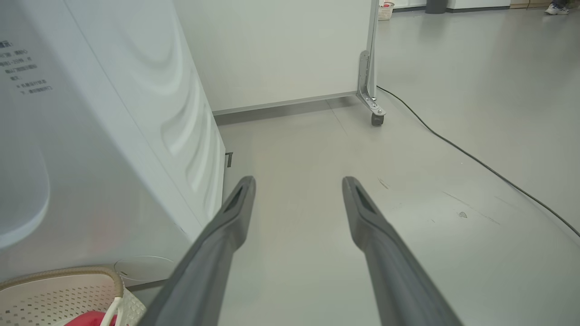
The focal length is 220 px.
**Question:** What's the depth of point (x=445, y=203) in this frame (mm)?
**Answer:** Close to 547 mm.

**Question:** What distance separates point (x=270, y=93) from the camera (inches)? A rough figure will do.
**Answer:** Close to 33 in.

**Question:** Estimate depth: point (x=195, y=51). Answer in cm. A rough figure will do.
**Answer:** Maybe 71 cm.

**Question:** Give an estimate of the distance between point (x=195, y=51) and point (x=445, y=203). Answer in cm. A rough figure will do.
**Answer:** My estimate is 86 cm.

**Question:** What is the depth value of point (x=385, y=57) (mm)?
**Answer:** Roughly 1439 mm from the viewpoint.

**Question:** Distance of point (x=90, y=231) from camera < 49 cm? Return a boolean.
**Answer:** True

